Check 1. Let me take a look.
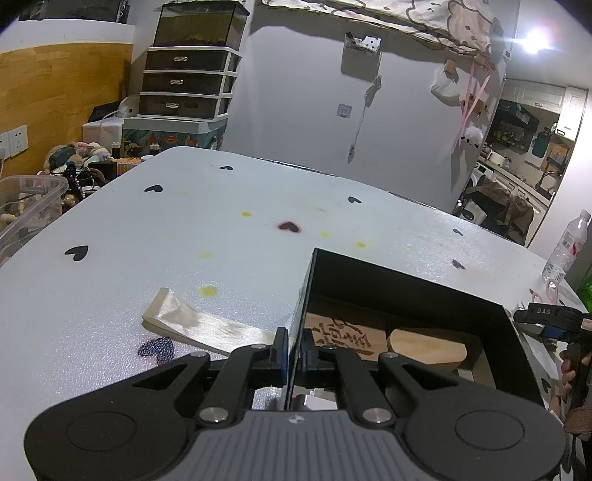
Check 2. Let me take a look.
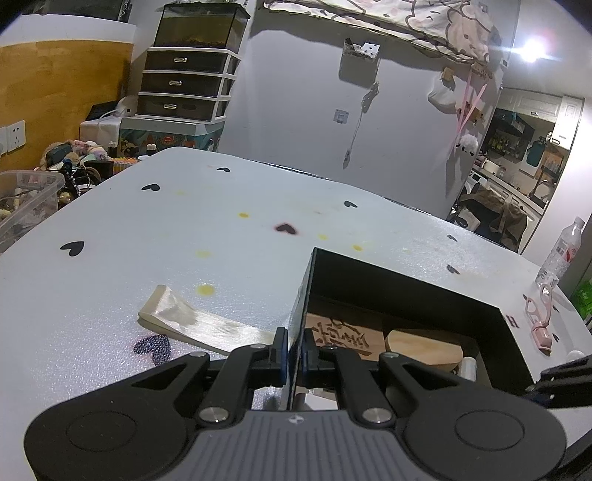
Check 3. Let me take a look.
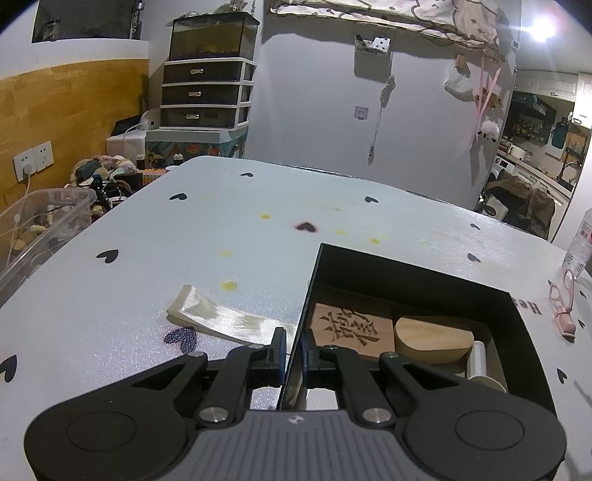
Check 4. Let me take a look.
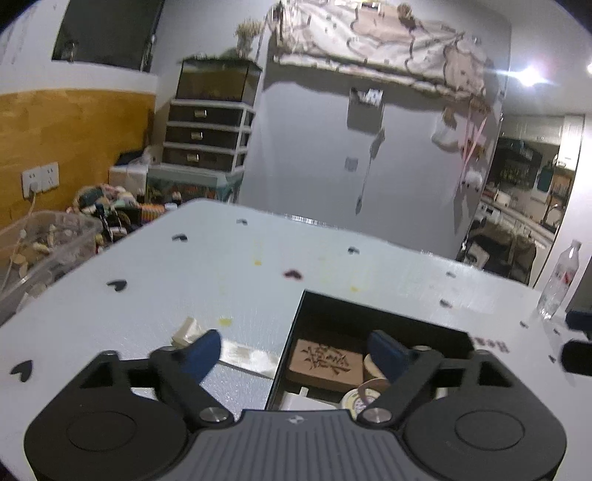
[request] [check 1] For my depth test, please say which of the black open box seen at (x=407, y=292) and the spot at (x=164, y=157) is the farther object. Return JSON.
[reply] {"answer": "spot at (x=164, y=157)"}
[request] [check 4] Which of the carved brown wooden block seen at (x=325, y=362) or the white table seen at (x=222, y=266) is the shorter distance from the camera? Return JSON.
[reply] {"answer": "carved brown wooden block"}
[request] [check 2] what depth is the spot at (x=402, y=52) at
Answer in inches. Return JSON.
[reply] {"answer_in": 31}
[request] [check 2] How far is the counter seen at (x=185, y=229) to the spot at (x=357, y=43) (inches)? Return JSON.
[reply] {"answer_in": 41}
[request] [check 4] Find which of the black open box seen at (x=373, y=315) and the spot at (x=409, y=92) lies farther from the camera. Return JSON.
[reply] {"answer": "spot at (x=409, y=92)"}
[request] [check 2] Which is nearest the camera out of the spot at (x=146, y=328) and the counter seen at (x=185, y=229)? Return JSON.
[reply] {"answer": "spot at (x=146, y=328)"}
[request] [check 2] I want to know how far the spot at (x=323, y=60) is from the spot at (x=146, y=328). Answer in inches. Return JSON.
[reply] {"answer_in": 44}
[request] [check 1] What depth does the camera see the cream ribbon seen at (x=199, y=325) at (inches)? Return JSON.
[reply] {"answer_in": 8}
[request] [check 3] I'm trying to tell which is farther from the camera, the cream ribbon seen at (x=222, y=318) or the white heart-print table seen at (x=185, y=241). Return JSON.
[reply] {"answer": "white heart-print table"}
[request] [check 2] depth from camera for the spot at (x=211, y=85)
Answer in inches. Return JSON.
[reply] {"answer_in": 30}
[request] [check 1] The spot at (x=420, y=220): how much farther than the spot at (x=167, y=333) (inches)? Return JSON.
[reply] {"answer_in": 13}
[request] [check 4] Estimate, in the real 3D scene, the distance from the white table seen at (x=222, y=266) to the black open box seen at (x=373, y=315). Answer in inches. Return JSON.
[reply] {"answer_in": 10}
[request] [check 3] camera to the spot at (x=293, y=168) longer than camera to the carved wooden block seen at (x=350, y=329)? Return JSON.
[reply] {"answer": true}
